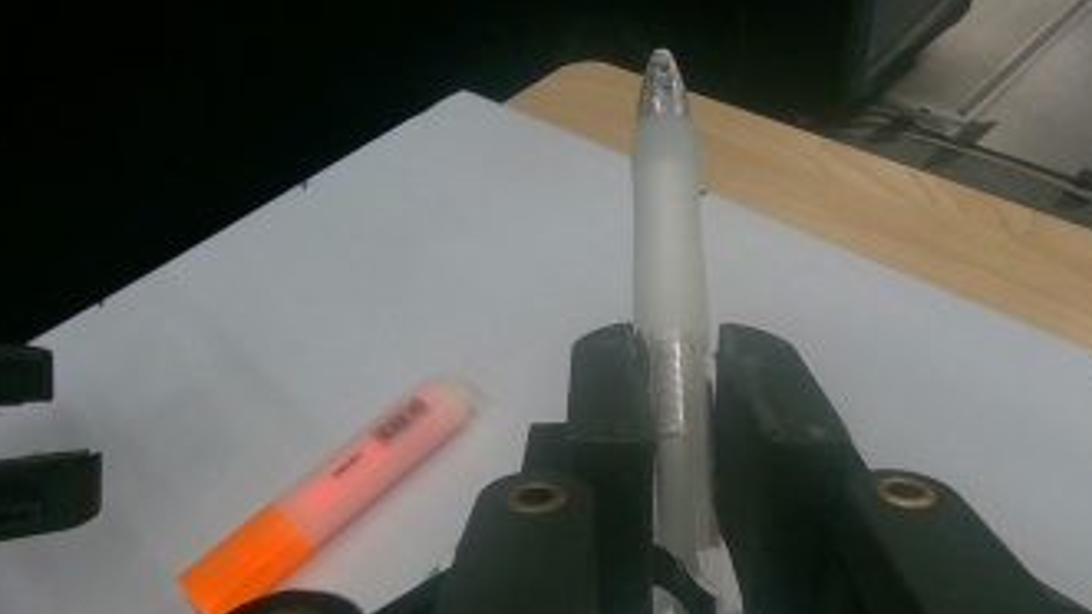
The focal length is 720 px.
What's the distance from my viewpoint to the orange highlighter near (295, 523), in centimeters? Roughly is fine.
25 cm

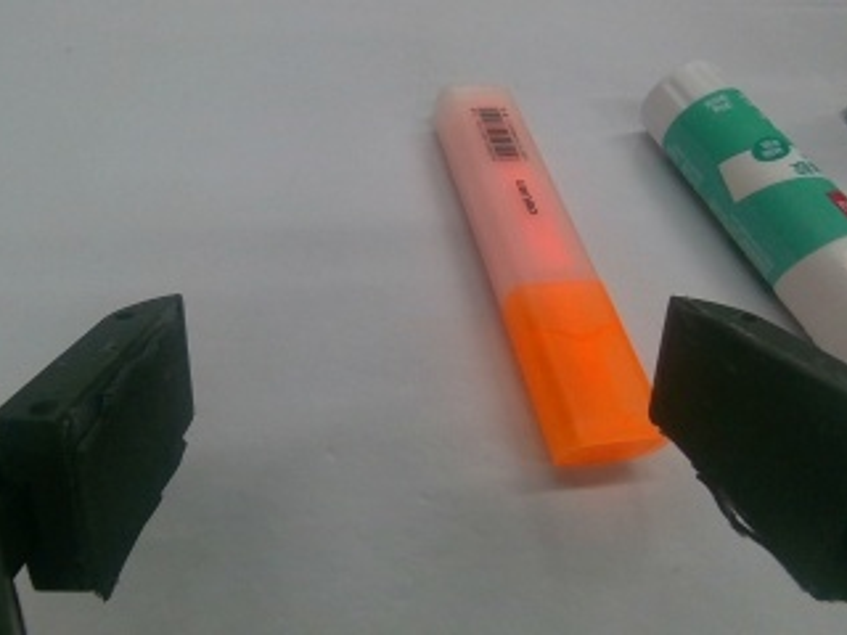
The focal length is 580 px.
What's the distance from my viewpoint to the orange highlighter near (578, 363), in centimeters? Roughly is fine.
12 cm

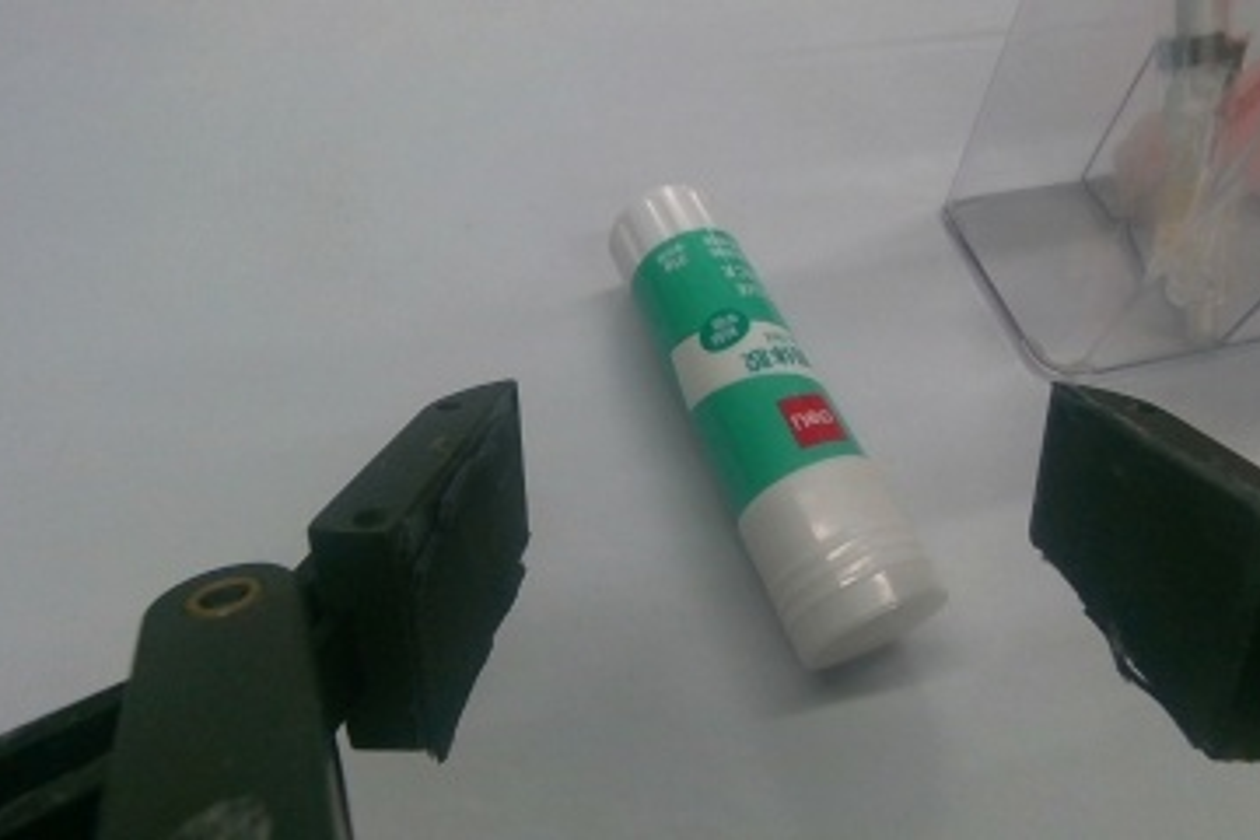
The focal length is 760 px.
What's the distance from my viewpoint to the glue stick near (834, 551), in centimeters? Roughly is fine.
12 cm

